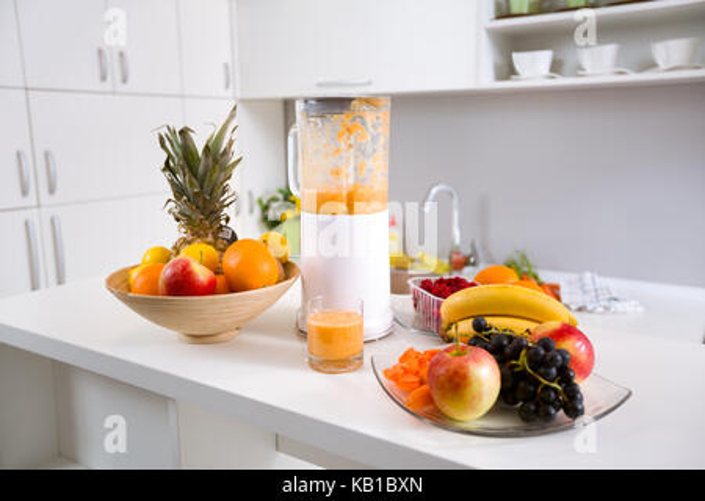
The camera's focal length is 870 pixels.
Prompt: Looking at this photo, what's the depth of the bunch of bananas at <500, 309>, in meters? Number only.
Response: 1.25

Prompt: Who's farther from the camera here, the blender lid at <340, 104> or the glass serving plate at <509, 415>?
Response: blender lid

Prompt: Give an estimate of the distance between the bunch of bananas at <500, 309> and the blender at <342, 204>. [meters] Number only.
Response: 0.29

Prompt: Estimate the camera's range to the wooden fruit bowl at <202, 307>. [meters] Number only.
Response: 1.27

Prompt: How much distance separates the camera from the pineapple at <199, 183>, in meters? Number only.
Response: 1.38

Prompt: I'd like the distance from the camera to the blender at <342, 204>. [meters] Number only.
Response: 1.33

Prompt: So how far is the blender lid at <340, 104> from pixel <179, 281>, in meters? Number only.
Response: 0.36

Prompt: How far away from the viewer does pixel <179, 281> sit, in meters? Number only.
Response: 1.27

